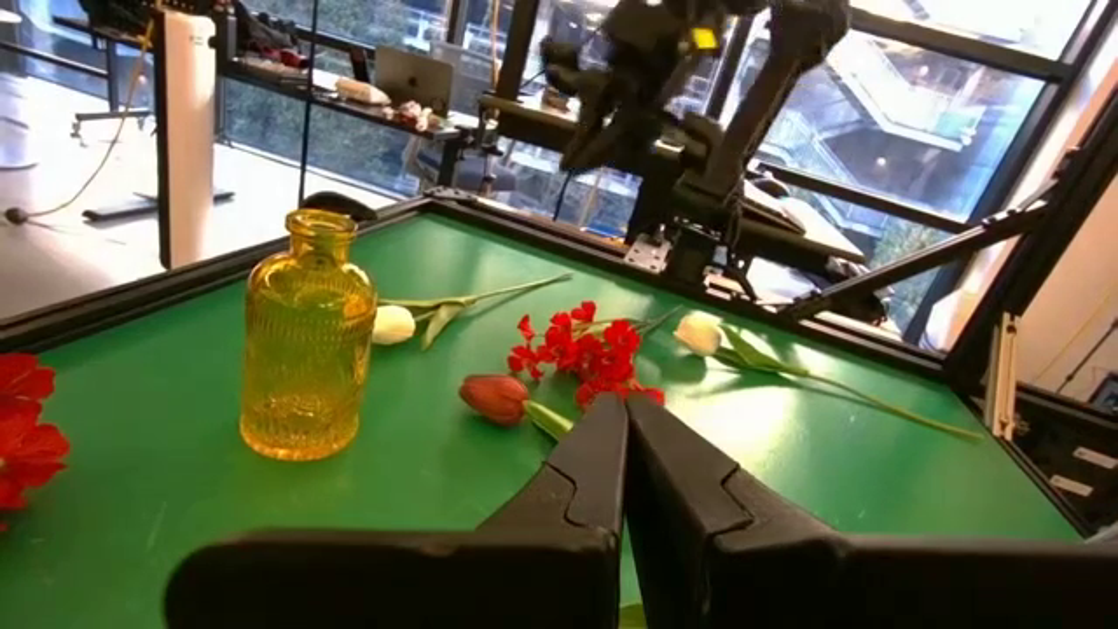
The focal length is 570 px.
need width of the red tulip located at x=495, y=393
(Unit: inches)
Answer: That'd be about 1.6 inches.
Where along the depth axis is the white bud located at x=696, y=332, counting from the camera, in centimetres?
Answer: It's roughly 57.3 centimetres from the lens.
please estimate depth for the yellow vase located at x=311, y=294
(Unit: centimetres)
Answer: Looks like 28.1 centimetres.
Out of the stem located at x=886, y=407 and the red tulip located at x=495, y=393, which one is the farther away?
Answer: The stem.
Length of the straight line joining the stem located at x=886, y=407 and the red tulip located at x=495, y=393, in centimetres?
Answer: My estimate is 45.7 centimetres.
